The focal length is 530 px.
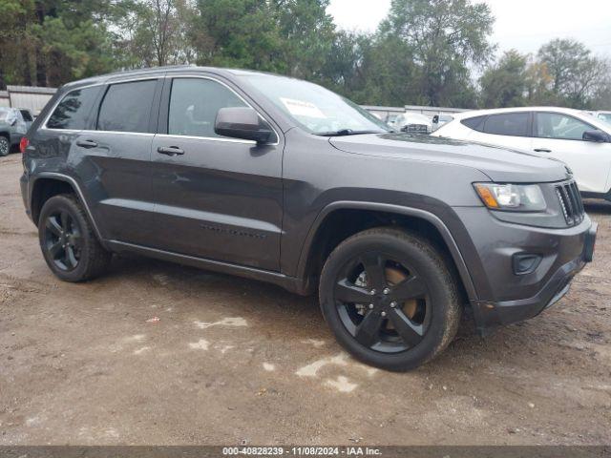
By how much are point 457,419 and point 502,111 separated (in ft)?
21.8

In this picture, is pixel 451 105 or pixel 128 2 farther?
pixel 451 105

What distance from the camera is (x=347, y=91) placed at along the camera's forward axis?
171ft

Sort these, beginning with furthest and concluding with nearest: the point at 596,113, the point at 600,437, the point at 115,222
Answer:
the point at 596,113 → the point at 115,222 → the point at 600,437

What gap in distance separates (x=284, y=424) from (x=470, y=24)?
52.1m

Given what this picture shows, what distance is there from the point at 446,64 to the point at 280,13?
16482 mm

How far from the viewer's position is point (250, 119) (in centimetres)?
326

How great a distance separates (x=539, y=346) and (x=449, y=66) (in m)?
48.6

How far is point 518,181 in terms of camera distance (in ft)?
9.21

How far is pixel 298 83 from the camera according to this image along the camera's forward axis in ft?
13.8

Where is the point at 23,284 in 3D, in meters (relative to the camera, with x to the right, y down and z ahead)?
(-2.47, 0.49, 4.68)

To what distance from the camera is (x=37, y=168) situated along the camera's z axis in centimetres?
471

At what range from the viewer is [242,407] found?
9.11 feet

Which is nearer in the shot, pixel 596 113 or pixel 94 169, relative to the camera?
pixel 94 169

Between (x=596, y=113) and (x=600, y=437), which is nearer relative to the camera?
(x=600, y=437)

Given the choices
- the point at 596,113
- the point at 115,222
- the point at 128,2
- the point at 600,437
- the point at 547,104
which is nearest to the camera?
the point at 600,437

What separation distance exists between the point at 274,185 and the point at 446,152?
106 centimetres

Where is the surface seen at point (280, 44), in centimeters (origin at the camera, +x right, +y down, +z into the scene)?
(-178, -1296, 3750)

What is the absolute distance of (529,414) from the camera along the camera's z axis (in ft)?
8.96

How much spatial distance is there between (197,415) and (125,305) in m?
1.77

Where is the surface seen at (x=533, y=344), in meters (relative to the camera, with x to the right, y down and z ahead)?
(1.50, 0.77, 3.53)

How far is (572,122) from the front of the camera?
25.7 feet

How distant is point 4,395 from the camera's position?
9.45 feet
